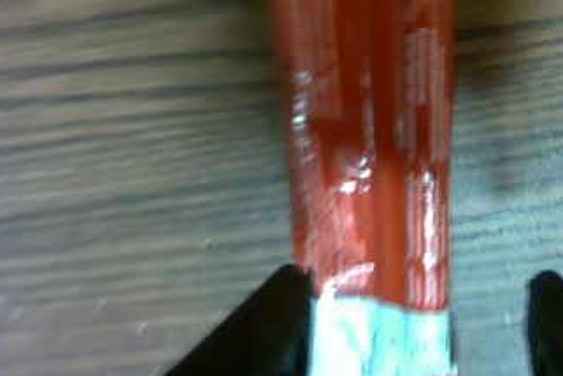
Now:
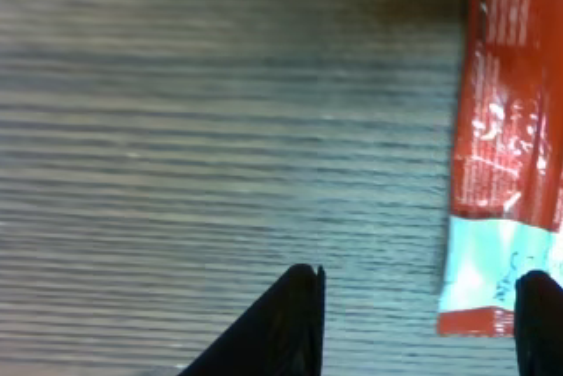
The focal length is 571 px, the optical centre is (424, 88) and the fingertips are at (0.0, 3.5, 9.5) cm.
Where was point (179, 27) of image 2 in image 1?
[16, 182]
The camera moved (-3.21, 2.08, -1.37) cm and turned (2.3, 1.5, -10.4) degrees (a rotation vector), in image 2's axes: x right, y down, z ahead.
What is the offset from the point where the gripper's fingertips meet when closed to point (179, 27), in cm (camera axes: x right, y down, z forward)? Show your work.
Match in image 1: (16, 182)
Lens distortion: small
With the camera's turn undone = (16, 182) rotated by (-2.3, -1.5, 10.4) degrees = (-22, 129)
Shift in x = -22 - 179 = -201 px
Pixels from centre = -22 - 424 = -446 px
Depth = (focal length * move right - pixels from centre * move ahead) / shift = (571 * (-3.21) - (-446) * (-1.37)) / (-201) = (-1832.91 - 611.02) / (-201) = -2443.93 / (-201) = 12.2 cm
Right of the camera = (x - centre x) * depth / focal length = (179 - 424) * 12.2 / 571 = -5.2 cm
Down from the camera = (y - centre y) * depth / focal length = (27 - 88) * 12.2 / 571 = -1.3 cm
Offset = (right, down, depth) - fingertips = (-5.2, -1.3, 12.2) - (0.0, 3.5, 9.5) = (-5.2, -4.8, 2.7) cm
Is that point where the fingertips would close? no
